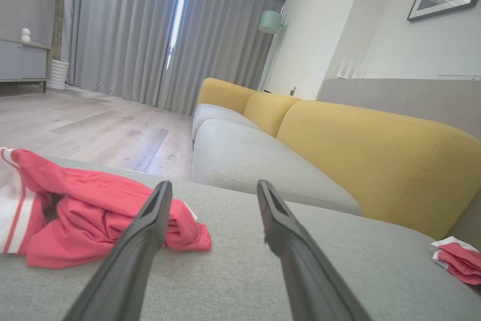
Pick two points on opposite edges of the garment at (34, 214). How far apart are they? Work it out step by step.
Real size ≈ 9.4 cm
Endpoints: (23, 255), (49, 160)
Apparent size = √((49 − 23)² + (255 − 160)²) = 98 px
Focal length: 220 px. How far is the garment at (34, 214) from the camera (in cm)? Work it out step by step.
Depth = focal length × real size / apparent size = 220 × 9.4 / 98 = 21.1 cm
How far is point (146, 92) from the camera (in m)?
3.503
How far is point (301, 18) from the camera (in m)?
2.507
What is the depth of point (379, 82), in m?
1.259
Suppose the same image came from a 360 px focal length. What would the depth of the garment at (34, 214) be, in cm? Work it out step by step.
Depth = focal length × real size / apparent size = 360 × 9.4 / 98 = 34.5 cm
